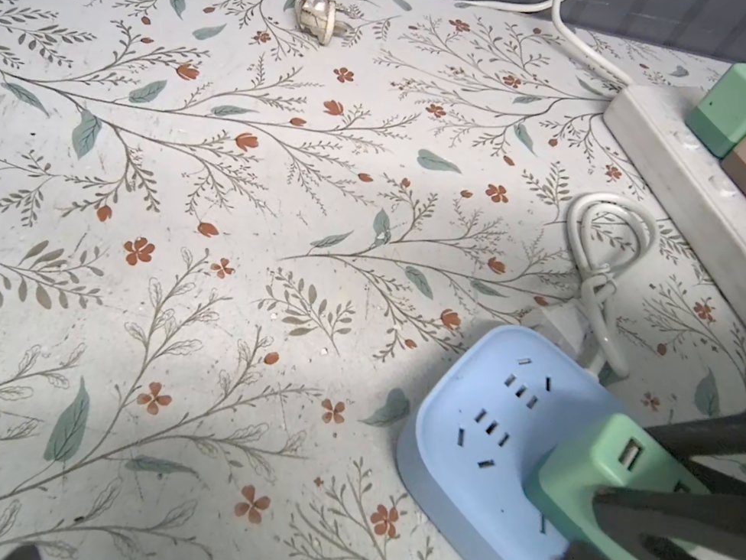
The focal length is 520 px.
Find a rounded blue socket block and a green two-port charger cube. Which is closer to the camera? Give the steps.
Rounded blue socket block: pixel (470, 499), depth ≈ 20.5 cm
Green two-port charger cube: pixel (745, 95), depth ≈ 34.0 cm
Depths: 20.5 < 34.0
Closer to the camera: rounded blue socket block
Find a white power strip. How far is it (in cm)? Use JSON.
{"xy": [715, 216], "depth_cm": 33.5}
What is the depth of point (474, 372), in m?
0.23
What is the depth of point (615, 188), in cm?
37.6
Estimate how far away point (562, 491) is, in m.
0.19
